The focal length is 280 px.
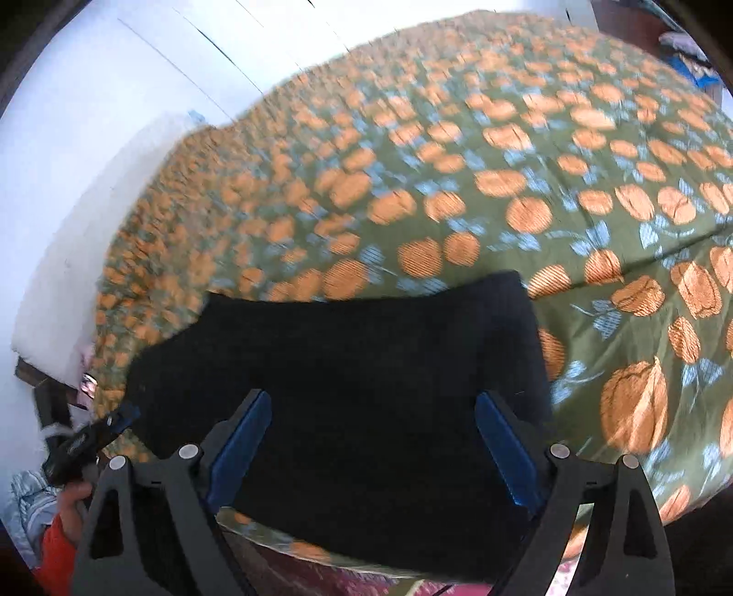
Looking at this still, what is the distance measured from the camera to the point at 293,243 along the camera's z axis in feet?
1.091

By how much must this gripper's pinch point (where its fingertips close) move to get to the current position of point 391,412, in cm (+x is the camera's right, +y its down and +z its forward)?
(1.1, 2.1, 3.2)

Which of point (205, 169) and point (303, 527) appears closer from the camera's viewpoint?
point (303, 527)

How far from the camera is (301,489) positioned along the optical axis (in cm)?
16.0

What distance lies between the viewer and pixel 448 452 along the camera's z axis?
133mm

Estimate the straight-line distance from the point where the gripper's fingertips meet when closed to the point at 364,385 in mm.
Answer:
50

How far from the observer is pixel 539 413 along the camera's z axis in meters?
0.117

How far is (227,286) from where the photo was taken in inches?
14.37

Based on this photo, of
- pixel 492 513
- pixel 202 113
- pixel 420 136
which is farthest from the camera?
pixel 202 113

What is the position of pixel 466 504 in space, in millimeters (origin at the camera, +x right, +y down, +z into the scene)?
(48, 94, 113)

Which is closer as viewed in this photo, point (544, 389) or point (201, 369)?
point (544, 389)

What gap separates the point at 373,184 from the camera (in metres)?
0.296

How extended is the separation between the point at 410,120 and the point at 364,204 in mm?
167

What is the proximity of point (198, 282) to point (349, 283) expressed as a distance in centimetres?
37.1

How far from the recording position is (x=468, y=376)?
0.486 feet

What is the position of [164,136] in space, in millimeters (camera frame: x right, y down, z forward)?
(-1203, -1044, 1050)

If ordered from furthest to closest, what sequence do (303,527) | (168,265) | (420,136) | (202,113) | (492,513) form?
(202,113)
(168,265)
(420,136)
(303,527)
(492,513)

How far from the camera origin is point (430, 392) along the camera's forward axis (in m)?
0.155

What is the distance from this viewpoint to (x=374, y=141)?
338mm

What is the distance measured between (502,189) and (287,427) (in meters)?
0.254

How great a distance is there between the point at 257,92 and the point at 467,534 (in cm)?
264.2

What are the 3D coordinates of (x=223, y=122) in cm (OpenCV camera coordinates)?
(-124.5, -163.1, 171.6)

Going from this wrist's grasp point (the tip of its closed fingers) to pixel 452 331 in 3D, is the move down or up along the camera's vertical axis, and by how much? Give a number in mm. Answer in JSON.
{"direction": "up", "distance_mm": 27}

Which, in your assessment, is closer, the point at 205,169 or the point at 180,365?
the point at 180,365

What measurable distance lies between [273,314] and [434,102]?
0.363 m

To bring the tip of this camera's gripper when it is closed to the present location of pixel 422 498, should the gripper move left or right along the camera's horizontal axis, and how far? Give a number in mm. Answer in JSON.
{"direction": "right", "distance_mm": 26}
